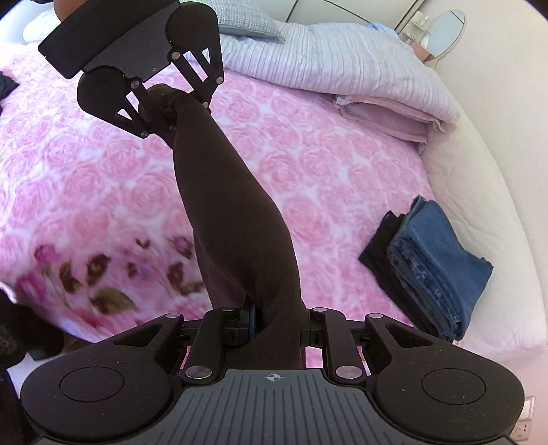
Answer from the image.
Query: checking depth order, the bed seen at (103, 171) or the point at (155, 367) nearer the camera?
Result: Between the bed seen at (103, 171) and the point at (155, 367), the one that comes first in depth is the point at (155, 367).
Query: I want to know how far the bed seen at (103, 171) is from the point at (237, 76).
Result: In the real scene, the bed seen at (103, 171) and the point at (237, 76) are separated by 566 mm, point to point.
Query: What's the z-distance of the point at (311, 88) from the camera?
Result: From the viewpoint of this photo, the point at (311, 88) is 776 mm away.
